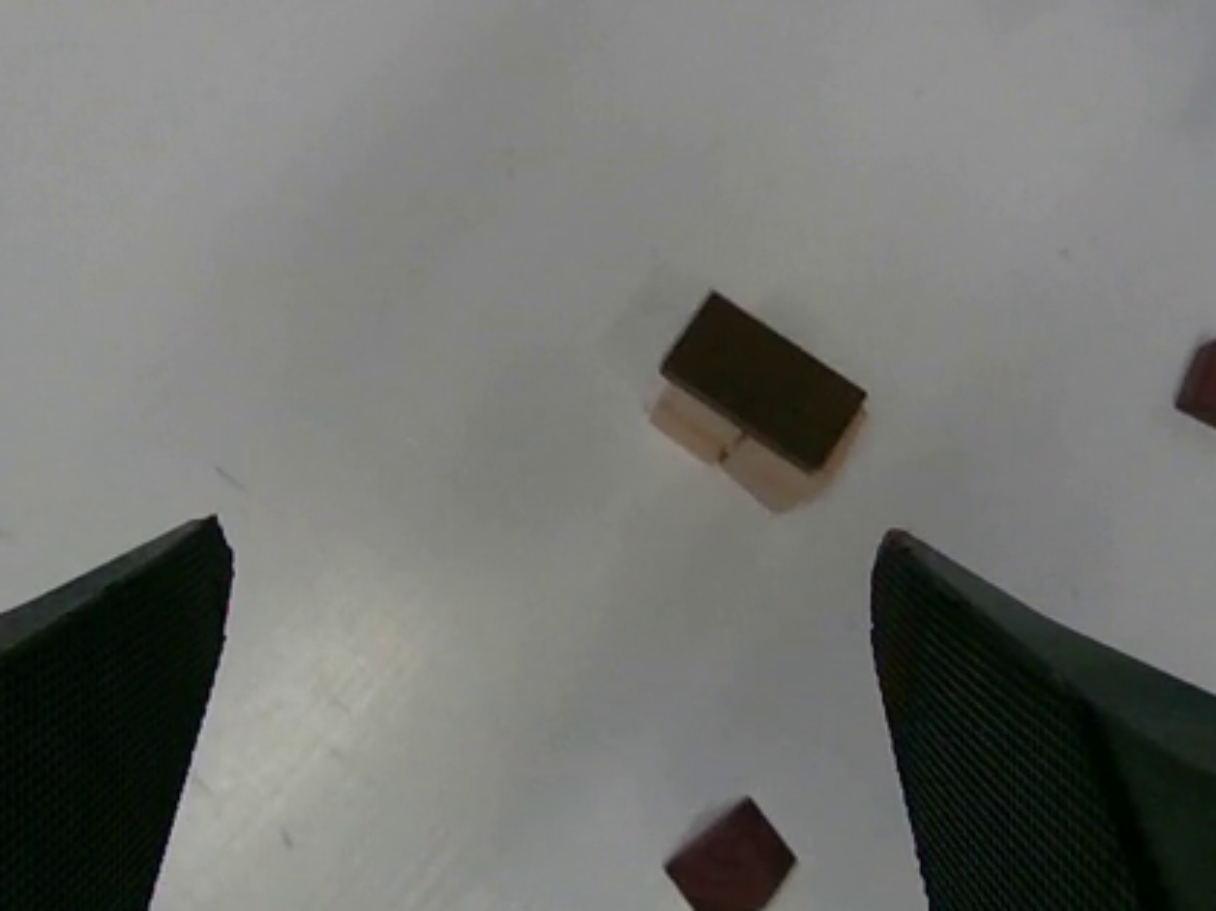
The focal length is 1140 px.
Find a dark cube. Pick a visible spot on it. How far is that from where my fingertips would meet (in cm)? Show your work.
Where the fingertips would meet: at (542, 545), depth ≈ 14.9 cm
Dark cube: at (729, 868), depth ≈ 40.2 cm
Forward = object depth - fingertip depth = 40.2 - 14.9 = 25.3 cm
Right of the fingertips ≈ 5.6 cm
Down from the fingertips ≈ 14.5 cm
Total distance = sqrt(forward^2 + right^2 + down^2) = sqrt(25.3^2 + 5.6^2 + 14.5^2) = 29.7 cm
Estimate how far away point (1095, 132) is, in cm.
47.5
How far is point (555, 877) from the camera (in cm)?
40.8
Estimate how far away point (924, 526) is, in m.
0.439
